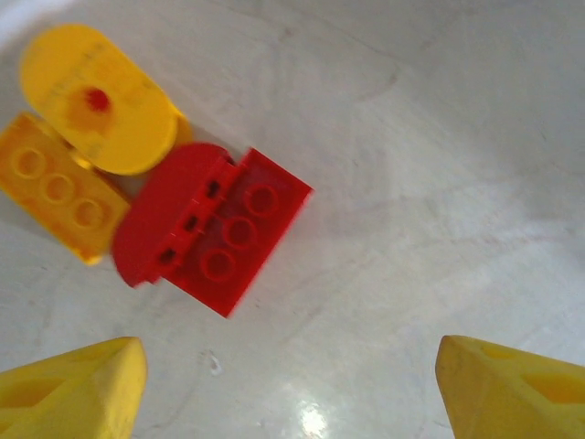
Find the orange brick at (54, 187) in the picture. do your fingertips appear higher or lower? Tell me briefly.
In the picture, the fingertips appear lower than the orange brick at (54, 187).

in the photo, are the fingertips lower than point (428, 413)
No.

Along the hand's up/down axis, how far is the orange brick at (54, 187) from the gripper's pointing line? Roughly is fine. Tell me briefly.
Looks like 19 millimetres up.

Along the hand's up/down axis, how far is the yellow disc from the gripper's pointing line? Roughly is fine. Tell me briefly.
Looks like 54 millimetres up.

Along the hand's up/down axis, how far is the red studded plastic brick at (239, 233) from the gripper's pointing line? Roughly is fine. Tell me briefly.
Looks like 3 millimetres up.

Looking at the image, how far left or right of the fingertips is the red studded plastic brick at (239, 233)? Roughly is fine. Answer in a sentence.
I'd say 20 millimetres left.

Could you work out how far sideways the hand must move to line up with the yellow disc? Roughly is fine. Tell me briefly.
Probably 72 millimetres left.

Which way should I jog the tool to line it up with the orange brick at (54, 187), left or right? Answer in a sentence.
It's left for the orange brick at (54, 187).

